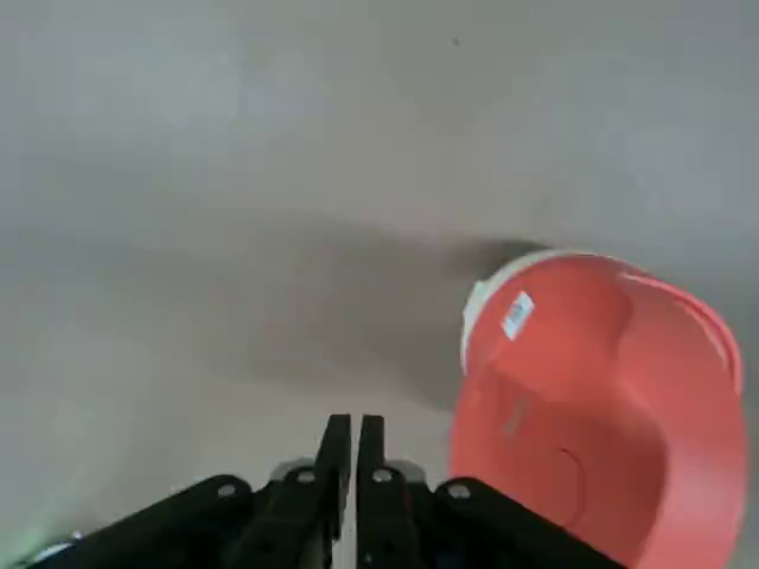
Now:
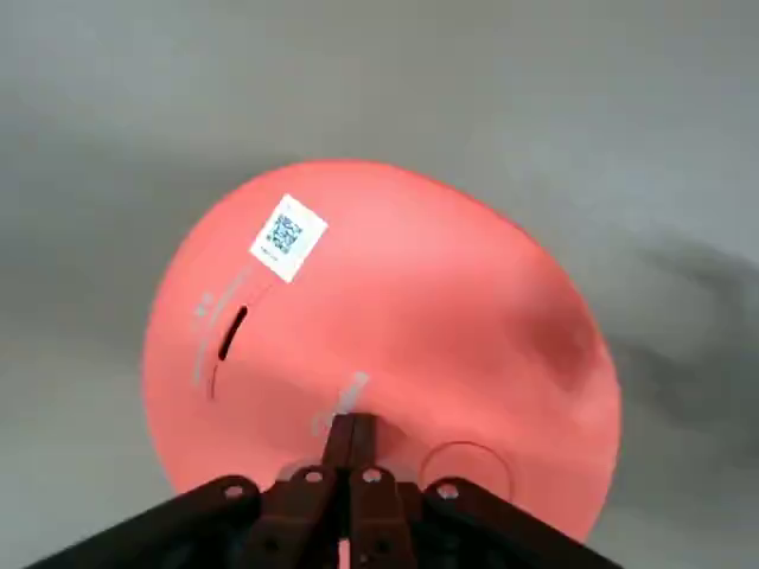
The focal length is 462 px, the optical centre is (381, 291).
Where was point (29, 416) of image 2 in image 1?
[296, 440]
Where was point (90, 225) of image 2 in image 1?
[338, 302]
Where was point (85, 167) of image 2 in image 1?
[334, 261]
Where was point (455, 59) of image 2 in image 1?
[608, 147]
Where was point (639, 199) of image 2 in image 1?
out of view
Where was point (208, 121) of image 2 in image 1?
[420, 218]
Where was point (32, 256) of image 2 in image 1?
[298, 327]
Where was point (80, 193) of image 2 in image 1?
[330, 280]
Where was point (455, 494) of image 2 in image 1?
on the gripper
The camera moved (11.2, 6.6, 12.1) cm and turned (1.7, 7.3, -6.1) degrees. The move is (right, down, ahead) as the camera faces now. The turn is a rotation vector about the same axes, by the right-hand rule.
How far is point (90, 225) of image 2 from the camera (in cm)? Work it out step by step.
Match in image 1: (338, 302)
Lens distortion: small
Corrected for the turn = (338, 302) rotated by (-1.7, -7.3, 6.1) degrees = (276, 308)
Shift in x = 276 − 90 = 186 px
Pixels from centre = 276 − 381 = -105 px
Depth = (focal length × move right − pixels from centre × move ahead) ÷ shift = (462 × 11.2 − (-105) × 12.1) ÷ 186 = (5174.4 − (-1270.5)) ÷ 186 = 6444.9 ÷ 186 = 34.6 cm
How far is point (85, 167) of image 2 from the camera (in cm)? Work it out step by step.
Match in image 1: (334, 261)
Lens distortion: small
Corrected for the turn = (334, 261) rotated by (-1.7, -7.3, 6.1) degrees = (276, 266)
Shift in x = 276 − 85 = 191 px
Pixels from centre = 276 − 381 = -105 px
Depth = (focal length × move right − pixels from centre × move ahead) ÷ shift = (462 × 11.2 − (-105) × 12.1) ÷ 191 = (5174.4 − (-1270.5)) ÷ 191 = 6444.9 ÷ 191 = 33.7 cm
